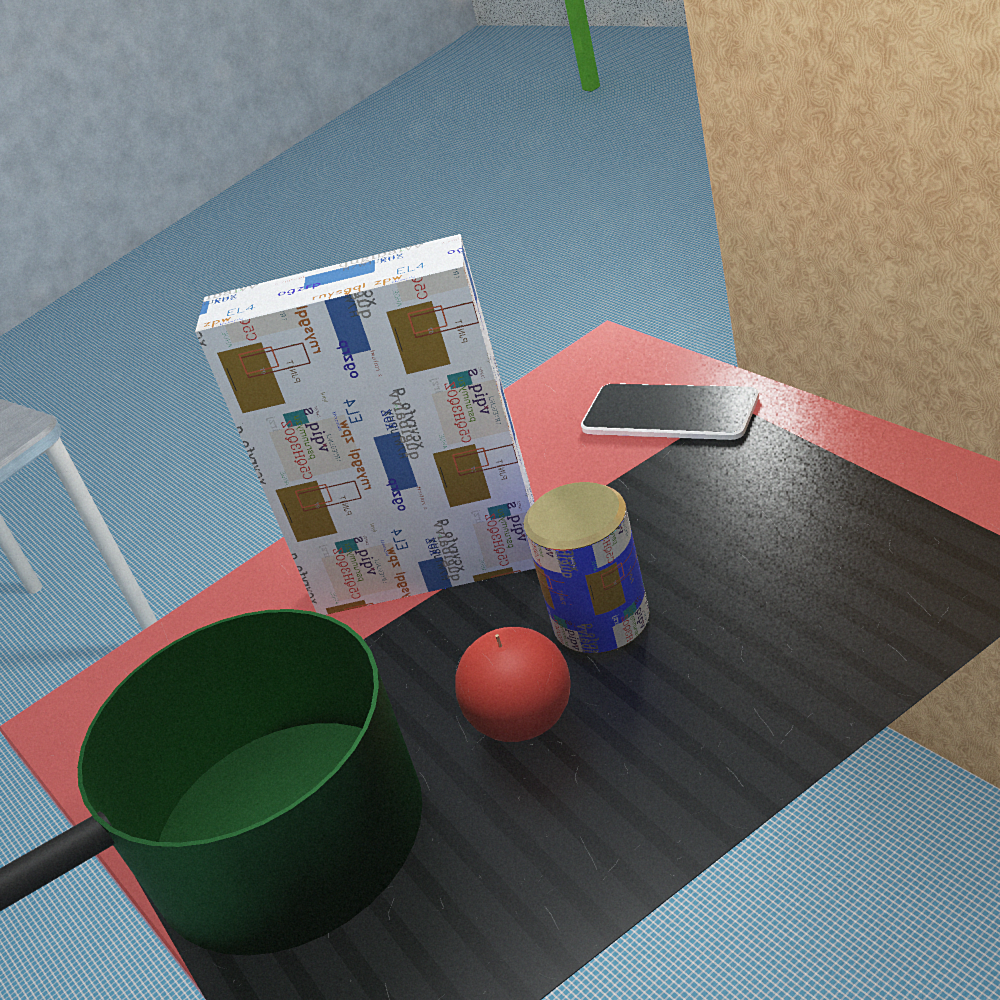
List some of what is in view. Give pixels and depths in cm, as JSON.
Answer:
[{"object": "pot", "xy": [233, 768], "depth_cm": 95.3}, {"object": "can", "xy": [587, 567], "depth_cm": 90.8}]

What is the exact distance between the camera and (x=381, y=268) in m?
0.920

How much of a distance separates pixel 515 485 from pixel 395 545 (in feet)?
0.360

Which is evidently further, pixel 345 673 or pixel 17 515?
pixel 17 515

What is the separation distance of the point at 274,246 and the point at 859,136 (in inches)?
94.49

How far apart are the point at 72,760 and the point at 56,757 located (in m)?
0.016

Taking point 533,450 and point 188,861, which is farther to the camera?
point 533,450

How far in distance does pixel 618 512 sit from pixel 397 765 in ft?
0.761

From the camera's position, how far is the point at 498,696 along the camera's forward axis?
869 millimetres

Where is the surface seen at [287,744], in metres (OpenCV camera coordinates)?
(-0.156, 0.180, 0.960)

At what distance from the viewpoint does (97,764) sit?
0.853m

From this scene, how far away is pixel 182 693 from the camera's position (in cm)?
92.2

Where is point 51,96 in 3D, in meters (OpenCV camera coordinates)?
(-1.141, -1.027, 3.316)

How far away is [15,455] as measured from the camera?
1.873m

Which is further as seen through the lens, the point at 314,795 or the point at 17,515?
the point at 17,515

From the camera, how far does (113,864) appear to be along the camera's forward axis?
914 mm

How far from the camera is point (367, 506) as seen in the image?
1.010 metres

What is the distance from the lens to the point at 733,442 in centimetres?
112.9
